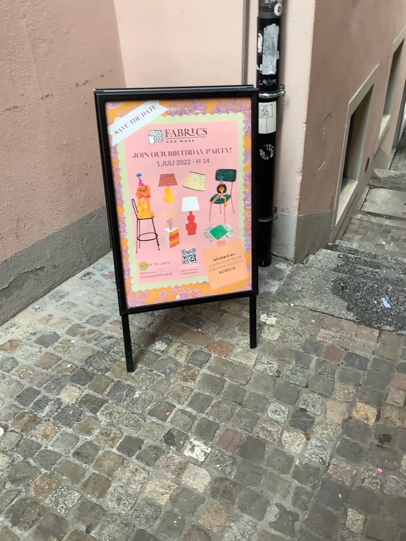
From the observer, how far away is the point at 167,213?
186 cm

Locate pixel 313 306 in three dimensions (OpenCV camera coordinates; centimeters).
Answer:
(60, 23, 244)

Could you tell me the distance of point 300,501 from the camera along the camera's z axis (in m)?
1.50

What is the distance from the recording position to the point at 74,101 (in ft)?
7.43

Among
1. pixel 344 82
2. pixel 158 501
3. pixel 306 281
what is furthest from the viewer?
pixel 344 82

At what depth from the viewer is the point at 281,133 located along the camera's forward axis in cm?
235

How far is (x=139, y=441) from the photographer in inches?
66.2

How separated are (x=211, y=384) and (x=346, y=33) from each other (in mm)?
2313

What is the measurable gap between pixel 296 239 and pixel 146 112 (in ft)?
4.64

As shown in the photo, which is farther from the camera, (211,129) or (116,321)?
(116,321)

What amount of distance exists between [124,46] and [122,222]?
1170 mm

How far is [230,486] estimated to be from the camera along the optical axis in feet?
5.04

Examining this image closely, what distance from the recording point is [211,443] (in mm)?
1679

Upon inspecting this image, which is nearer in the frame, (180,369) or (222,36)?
(180,369)

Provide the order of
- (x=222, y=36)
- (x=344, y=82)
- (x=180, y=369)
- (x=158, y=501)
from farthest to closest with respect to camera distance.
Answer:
(x=344, y=82) → (x=222, y=36) → (x=180, y=369) → (x=158, y=501)

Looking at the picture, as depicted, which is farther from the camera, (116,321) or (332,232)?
(332,232)

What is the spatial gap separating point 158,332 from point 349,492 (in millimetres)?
1094

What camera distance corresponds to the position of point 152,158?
5.86 ft

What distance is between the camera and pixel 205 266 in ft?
6.46

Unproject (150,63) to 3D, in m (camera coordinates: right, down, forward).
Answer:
(-0.28, -1.08, 2.42)

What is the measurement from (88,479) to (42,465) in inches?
7.2

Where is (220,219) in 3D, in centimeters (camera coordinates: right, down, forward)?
(8, -19, 192)

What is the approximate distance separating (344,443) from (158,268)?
1.00 meters
